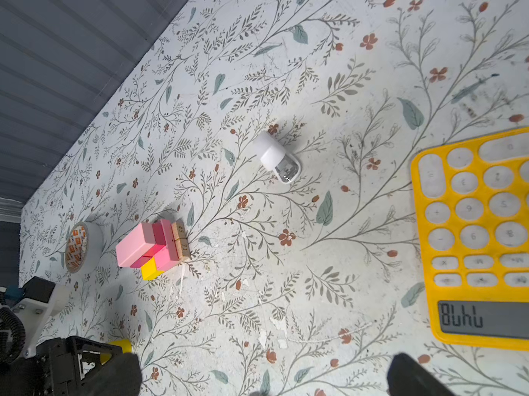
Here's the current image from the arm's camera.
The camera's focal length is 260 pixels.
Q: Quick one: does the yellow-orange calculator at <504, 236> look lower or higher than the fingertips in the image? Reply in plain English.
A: In the image, the yellow-orange calculator at <504, 236> appears higher than the fingertips.
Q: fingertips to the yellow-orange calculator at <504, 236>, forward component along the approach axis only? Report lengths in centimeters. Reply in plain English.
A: 8.7cm ahead.
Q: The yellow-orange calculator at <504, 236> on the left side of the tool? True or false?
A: false
